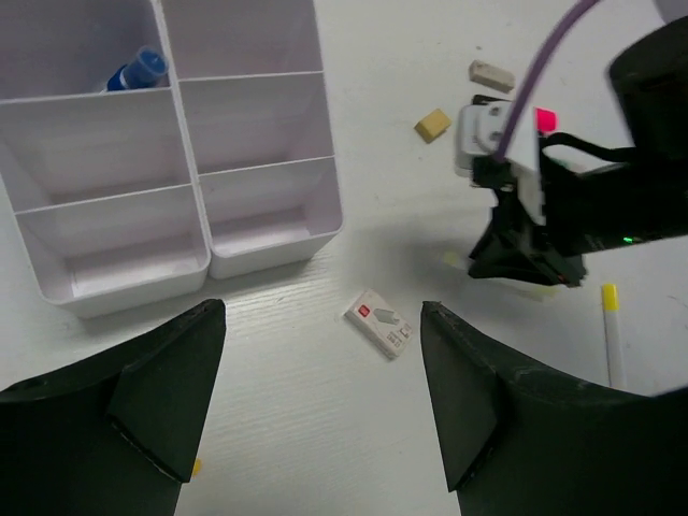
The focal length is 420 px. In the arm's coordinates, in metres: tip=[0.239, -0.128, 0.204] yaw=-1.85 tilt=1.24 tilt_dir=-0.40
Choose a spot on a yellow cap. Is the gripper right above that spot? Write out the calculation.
Yellow cap: pixel (610, 295)
Spot straight below the gripper: (244, 361)
Gap right in the picture ≈ 0.382 m
Gap up in the picture ≈ 0.083 m
Picture right, in the arm's axes = (cos(yaw), sin(yaw)) = (cos(-1.85), sin(-1.85)) = (-0.276, -0.961)
Picture up, in the arm's axes = (-sin(yaw), cos(yaw)) = (0.961, -0.276)
Move = gap right × picture right + gap up × picture up = 0.382 × (-0.276, -0.961) + 0.083 × (0.961, -0.276) = (-0.026, -0.390) m
Target = tip + move = (0.239, -0.128) + (-0.026, -0.390) = (0.213, -0.518) m
Distance to move = √((-0.026)² + (-0.390)²) = 0.391 m
Lined up (within 0.02 m)? 0.391 ≥ 0.02, so no
